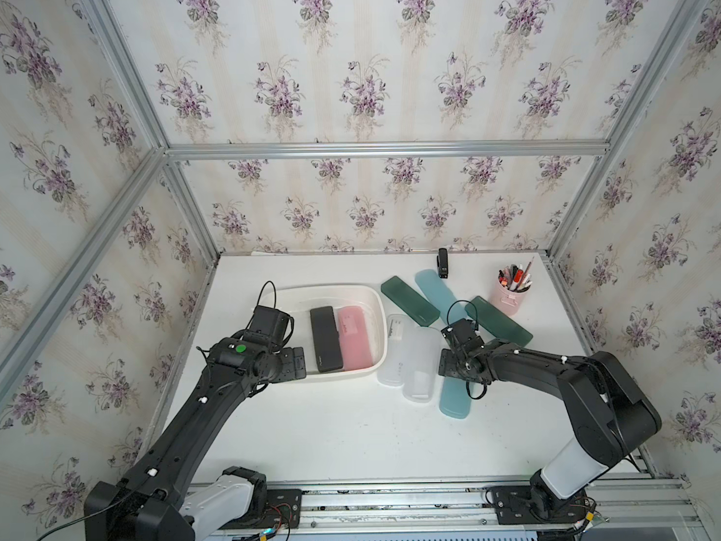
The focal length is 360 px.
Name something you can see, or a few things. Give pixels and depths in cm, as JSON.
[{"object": "pink pencil case", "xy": [355, 344], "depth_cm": 100.4}, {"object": "black pencil case", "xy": [328, 351], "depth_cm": 96.4}, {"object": "small black device", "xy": [443, 260], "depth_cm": 116.9}, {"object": "aluminium rail frame", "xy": [665, 504], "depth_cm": 77.0}, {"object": "pink pen cup", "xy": [513, 282], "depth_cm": 101.6}]
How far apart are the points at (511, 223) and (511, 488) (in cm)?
79.5
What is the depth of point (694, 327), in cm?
75.7
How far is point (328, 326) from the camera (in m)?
1.018
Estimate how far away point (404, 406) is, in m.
0.901
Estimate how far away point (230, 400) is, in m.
0.502
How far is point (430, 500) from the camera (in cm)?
76.0
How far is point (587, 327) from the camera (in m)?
1.104
